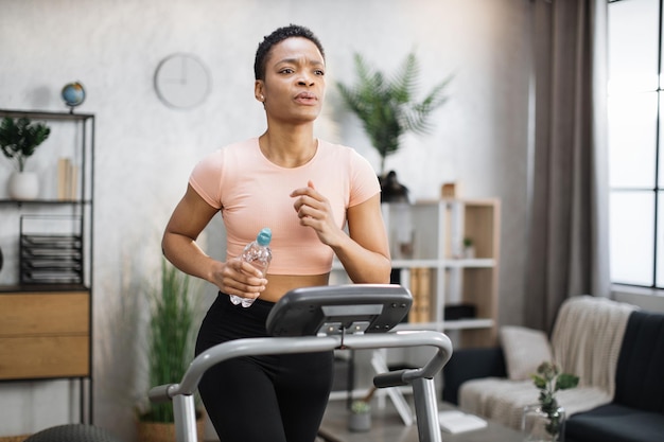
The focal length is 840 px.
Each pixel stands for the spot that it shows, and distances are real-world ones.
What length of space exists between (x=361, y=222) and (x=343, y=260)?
0.55ft

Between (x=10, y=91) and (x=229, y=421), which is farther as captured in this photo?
(x=10, y=91)

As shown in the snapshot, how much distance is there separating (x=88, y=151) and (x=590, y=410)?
2.95 metres

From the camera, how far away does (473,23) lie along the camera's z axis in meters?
5.46

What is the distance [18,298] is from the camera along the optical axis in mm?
4113

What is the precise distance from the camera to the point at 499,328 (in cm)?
556

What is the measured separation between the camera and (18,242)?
173 inches

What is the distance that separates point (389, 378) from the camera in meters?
2.00

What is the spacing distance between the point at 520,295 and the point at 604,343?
3.75ft

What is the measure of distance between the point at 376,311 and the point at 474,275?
3.90 metres

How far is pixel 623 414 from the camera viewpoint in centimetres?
413

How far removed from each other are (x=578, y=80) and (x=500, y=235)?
114 cm

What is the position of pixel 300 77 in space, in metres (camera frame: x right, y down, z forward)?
(-0.07, -0.32, 1.89)

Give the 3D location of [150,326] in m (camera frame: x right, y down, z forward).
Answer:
(-1.01, 0.59, 4.66)

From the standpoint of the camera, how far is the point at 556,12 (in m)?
5.21

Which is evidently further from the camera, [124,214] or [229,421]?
[124,214]

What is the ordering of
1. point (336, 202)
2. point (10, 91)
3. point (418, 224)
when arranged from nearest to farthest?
point (336, 202)
point (10, 91)
point (418, 224)

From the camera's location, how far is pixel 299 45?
6.29 ft

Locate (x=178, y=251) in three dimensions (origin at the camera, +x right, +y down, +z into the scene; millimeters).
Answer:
(-367, 74, 2010)

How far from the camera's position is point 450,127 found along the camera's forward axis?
540 centimetres

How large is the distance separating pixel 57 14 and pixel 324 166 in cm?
302

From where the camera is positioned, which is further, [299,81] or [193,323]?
[193,323]

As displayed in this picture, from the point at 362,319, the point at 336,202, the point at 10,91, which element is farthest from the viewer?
the point at 10,91
